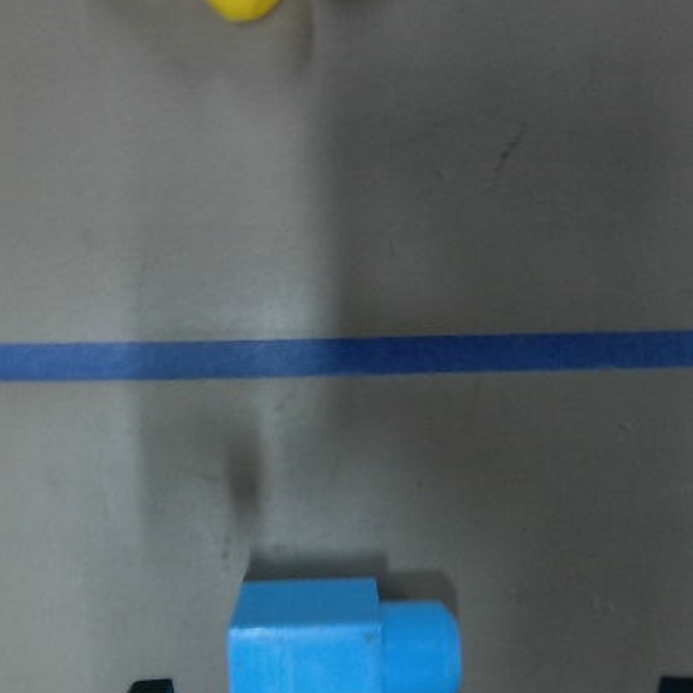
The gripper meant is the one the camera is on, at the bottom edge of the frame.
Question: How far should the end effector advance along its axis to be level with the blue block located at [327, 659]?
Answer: The axial distance from the jaws to the blue block located at [327, 659] is 3.0 cm.

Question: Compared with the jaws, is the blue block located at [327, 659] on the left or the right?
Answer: Horizontally, the blue block located at [327, 659] is offset from the gripper to the left.

